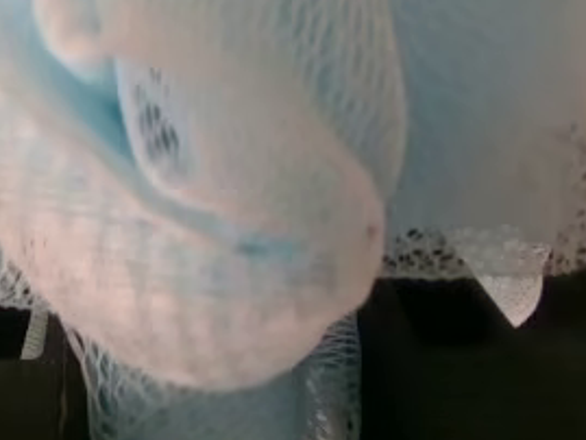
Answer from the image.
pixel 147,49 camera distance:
7.0 centimeters
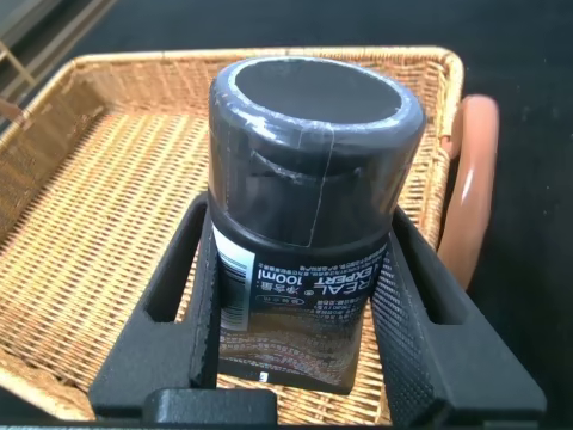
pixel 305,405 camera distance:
22.2 centimeters
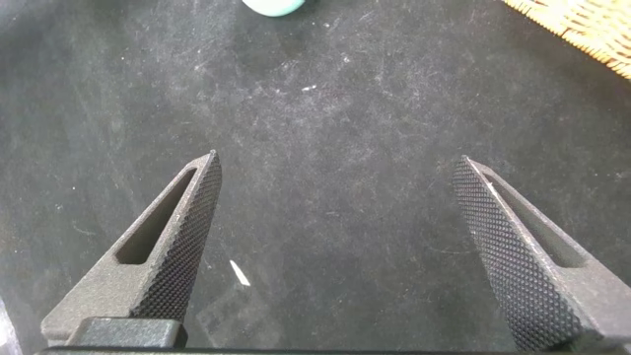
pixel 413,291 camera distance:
19.7 centimeters
